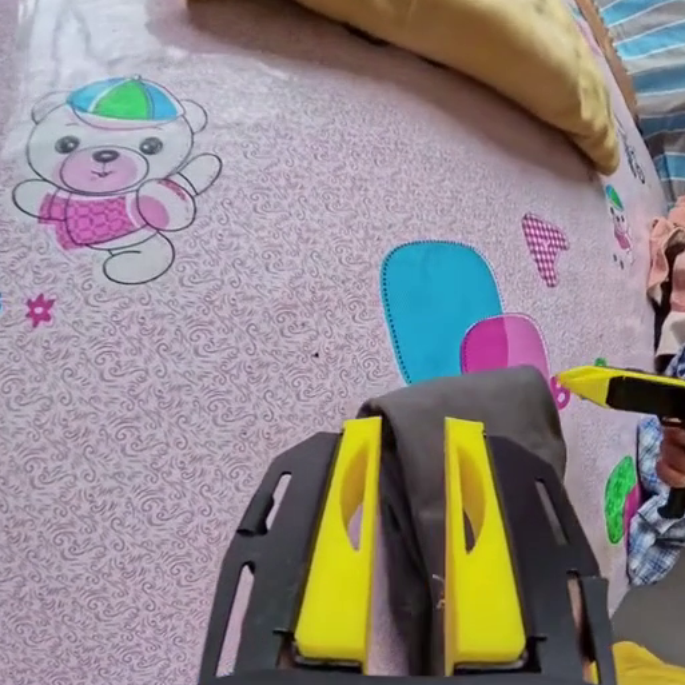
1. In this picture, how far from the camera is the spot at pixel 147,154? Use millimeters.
195
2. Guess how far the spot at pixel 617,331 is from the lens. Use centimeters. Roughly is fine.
48
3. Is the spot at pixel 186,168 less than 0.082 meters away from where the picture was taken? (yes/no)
No.
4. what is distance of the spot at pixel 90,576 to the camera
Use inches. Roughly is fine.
6
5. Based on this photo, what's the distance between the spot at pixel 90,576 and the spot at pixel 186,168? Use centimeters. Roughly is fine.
22
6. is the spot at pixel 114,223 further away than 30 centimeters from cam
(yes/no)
No.
